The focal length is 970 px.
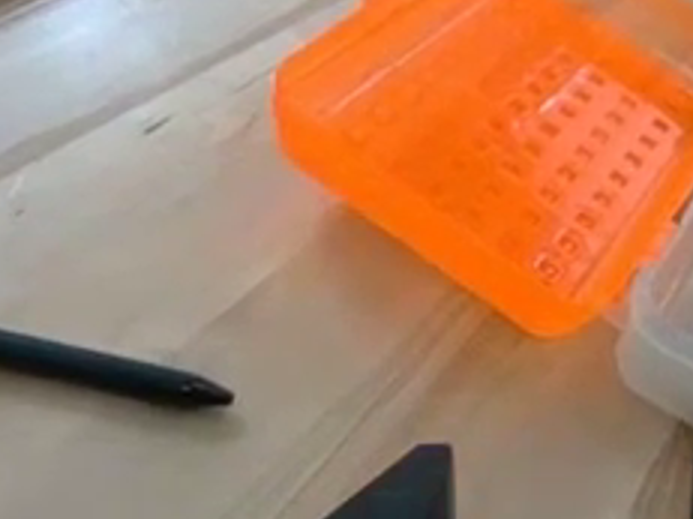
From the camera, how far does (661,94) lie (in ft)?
1.42

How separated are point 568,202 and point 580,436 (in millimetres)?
106

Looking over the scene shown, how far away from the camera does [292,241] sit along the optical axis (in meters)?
0.34

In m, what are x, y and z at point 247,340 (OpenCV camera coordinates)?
(-0.029, 0.025, 0.301)

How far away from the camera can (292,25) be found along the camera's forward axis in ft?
1.41

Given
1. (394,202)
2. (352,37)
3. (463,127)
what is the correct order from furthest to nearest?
(463,127) > (352,37) > (394,202)

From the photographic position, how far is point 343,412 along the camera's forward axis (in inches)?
11.30

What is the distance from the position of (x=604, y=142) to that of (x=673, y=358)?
14.1cm

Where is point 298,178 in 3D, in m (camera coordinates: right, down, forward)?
(-0.015, -0.029, 0.358)

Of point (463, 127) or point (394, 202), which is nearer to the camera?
point (394, 202)

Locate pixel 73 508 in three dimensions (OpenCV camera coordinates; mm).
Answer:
(-68, 63, 254)

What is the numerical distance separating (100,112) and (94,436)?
14.0 cm

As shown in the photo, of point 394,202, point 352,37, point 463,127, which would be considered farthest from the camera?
point 463,127

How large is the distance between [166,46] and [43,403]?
6.95 inches

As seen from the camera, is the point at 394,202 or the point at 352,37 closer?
the point at 394,202

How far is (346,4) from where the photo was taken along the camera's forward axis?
448mm

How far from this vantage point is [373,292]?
323mm

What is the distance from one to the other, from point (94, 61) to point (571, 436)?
0.23m

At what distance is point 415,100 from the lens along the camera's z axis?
0.38 m

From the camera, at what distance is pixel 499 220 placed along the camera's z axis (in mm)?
350

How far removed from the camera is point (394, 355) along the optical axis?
0.30 metres

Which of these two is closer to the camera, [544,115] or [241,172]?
[241,172]
